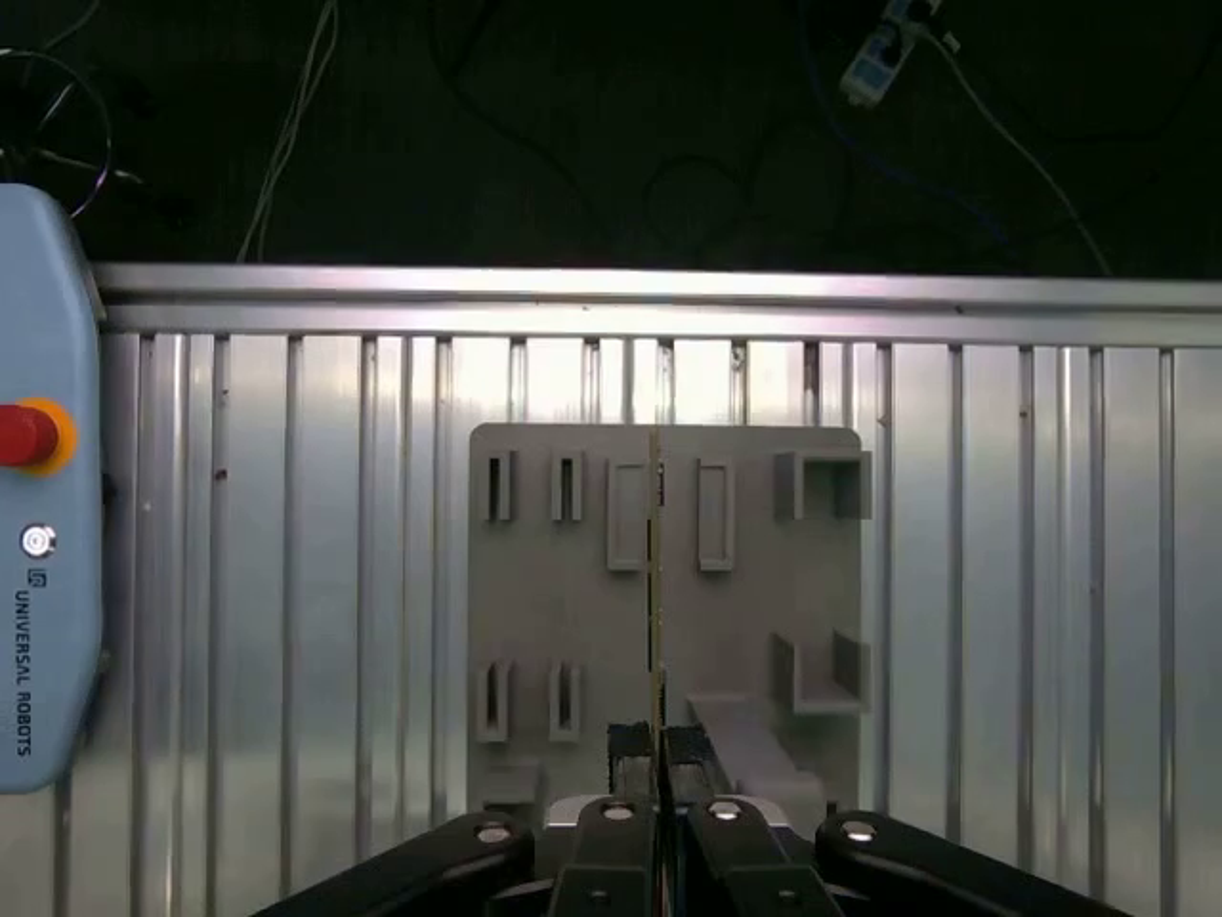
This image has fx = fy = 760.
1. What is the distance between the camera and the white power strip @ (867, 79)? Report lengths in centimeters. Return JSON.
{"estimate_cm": 123.8}
